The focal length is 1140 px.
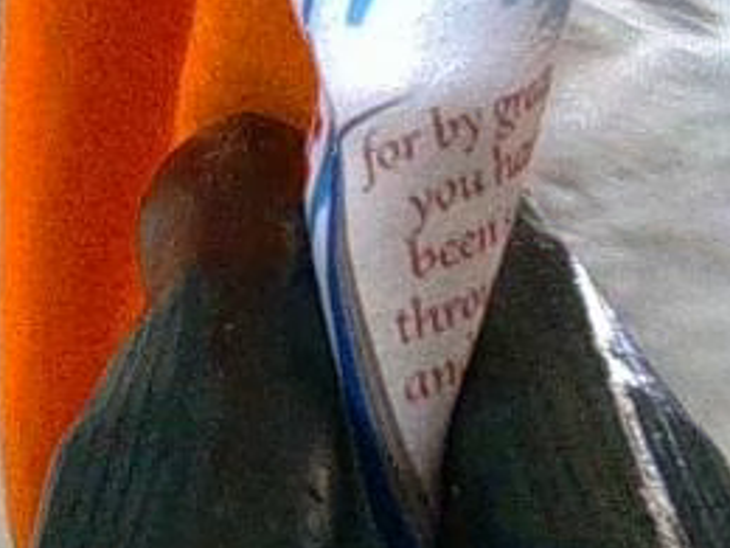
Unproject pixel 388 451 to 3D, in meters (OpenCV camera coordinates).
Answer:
(0.001, 0.009, 0.063)

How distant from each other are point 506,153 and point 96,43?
51 mm

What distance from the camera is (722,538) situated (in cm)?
5.9

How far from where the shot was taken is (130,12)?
0.10 metres

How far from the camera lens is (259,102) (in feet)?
0.29

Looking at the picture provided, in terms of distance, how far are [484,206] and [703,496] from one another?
0.02m

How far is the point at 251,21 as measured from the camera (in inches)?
3.37

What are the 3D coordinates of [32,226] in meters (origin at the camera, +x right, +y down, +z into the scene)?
(-0.032, -0.004, 0.106)

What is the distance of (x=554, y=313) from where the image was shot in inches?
2.53

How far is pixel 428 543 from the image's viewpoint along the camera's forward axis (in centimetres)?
6.5

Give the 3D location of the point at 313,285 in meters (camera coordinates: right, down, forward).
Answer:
(-0.003, 0.001, 0.065)

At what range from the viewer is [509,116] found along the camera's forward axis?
5.9cm

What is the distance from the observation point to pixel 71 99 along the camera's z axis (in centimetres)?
10.1

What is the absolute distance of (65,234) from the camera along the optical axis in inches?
4.15
